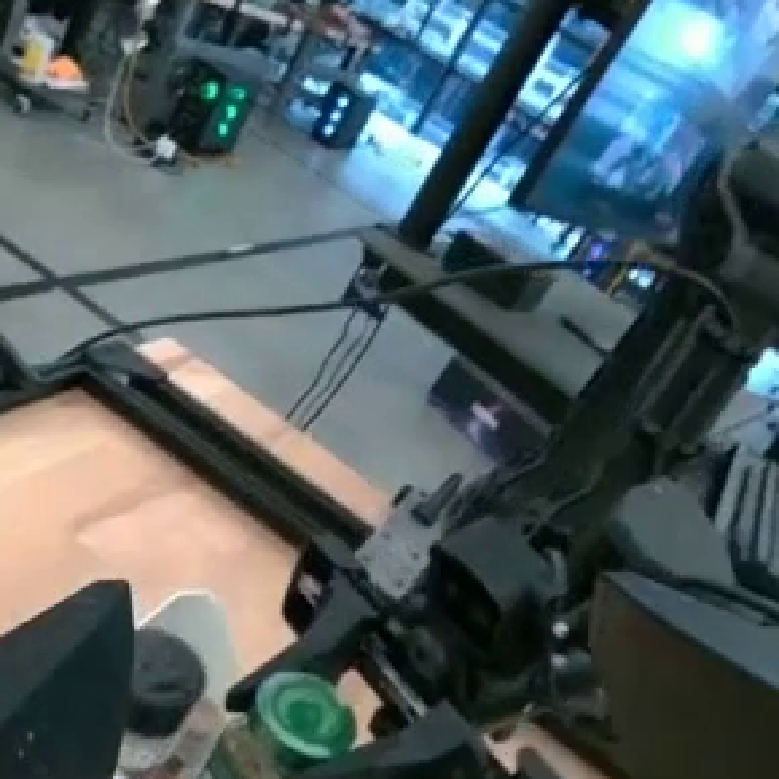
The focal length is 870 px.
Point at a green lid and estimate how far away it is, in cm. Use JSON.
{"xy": [302, 715], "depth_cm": 35.5}
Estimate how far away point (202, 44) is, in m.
4.763
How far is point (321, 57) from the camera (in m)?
5.126
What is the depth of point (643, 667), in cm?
9.3
